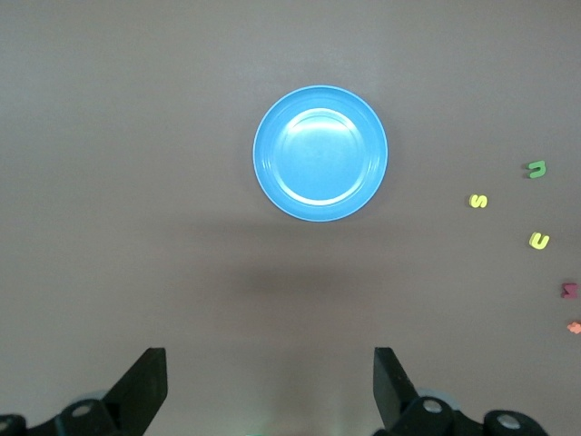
Before grasping the blue plate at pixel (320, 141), what lateral and vertical alignment move is needed?

5.0 cm right / 15.1 cm up

How much more must the gripper move forward for its fingers to be level with the blue plate?

approx. 38.3 cm

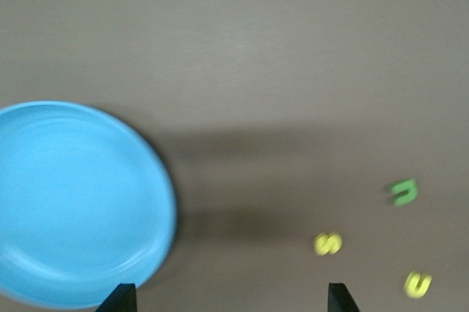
Before grasping the blue plate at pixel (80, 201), what lateral and vertical alignment move is needed?

15.7 cm left / 1.6 cm up

How much more must the gripper move forward for its fingers to be level with the blue plate?

approx. 14.9 cm

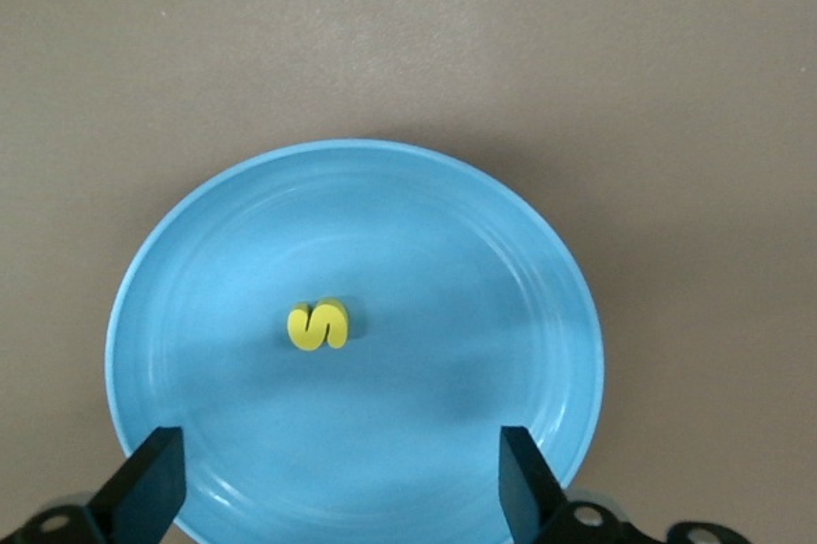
How much more must the gripper move forward for its fingers to be level with the blue plate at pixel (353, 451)?

approx. 7.2 cm

